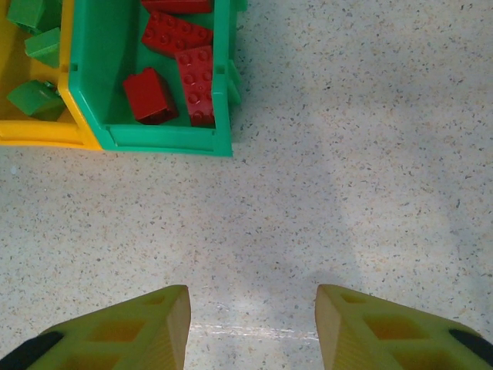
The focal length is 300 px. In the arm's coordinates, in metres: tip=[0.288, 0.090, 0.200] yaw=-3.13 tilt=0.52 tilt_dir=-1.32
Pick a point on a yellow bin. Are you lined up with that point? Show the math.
Yellow bin: pixel (71, 131)
Spot straight below the gripper: (279, 234)
Gap right in the picture ≈ -0.181 m
Gap up in the picture ≈ 0.096 m
Picture right, in the arm's axes = (cos(yaw), sin(yaw)) = (cos(-3.13), sin(-3.13)) = (-1.000, -0.012)
Picture up, in the arm's axes = (-sin(yaw), cos(yaw)) = (0.012, -1.000)
Move = gap right · picture right + gap up · picture up = -0.181 · (-1.000, -0.012) + 0.096 · (0.012, -1.000) = (0.182, -0.094) m
Goal = tip + move = (0.288, 0.090) + (0.182, -0.094) = (0.470, -0.004) m
Distance to move = √(0.182² + (-0.094)²) = 0.205 m
Lined up (within 0.02 m)? 0.205 ≥ 0.02, so no
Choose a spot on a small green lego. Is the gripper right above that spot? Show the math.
Small green lego: pixel (38, 102)
Spot straight below the gripper: (279, 234)
Gap right in the picture ≈ -0.223 m
Gap up in the picture ≈ 0.129 m
Picture right, in the arm's axes = (cos(yaw), sin(yaw)) = (cos(-3.13), sin(-3.13)) = (-1.000, -0.012)
Picture up, in the arm's axes = (-sin(yaw), cos(yaw)) = (0.012, -1.000)
Move = gap right · picture right + gap up · picture up = -0.223 · (-1.000, -0.012) + 0.129 · (0.012, -1.000) = (0.225, -0.126) m
Goal = tip + move = (0.288, 0.090) + (0.225, -0.126) = (0.513, -0.036) m
Distance to move = √(0.225² + (-0.126)²) = 0.258 m
Lined up (within 0.02 m)? 0.258 ≥ 0.02, so no
